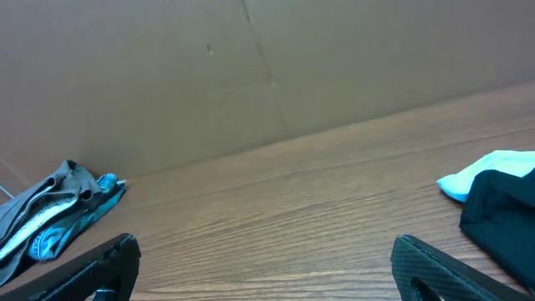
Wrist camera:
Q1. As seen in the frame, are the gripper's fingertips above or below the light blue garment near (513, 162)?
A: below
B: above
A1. A

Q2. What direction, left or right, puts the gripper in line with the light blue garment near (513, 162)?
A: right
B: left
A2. A

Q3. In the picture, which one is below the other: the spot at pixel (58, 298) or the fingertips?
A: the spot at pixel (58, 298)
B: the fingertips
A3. A

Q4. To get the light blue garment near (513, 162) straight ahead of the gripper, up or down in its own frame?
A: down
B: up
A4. A

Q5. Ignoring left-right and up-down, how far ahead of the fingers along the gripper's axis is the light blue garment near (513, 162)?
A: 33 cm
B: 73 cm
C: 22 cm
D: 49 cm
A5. C

